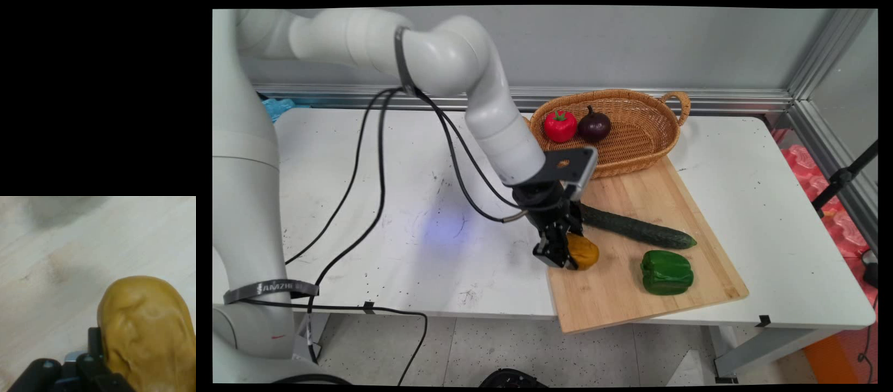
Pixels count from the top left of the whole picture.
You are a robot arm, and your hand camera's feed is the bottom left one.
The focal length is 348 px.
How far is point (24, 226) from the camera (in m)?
0.27
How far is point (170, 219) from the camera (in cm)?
27.4
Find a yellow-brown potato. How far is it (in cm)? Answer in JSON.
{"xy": [150, 337], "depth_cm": 14.6}
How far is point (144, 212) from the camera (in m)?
0.28
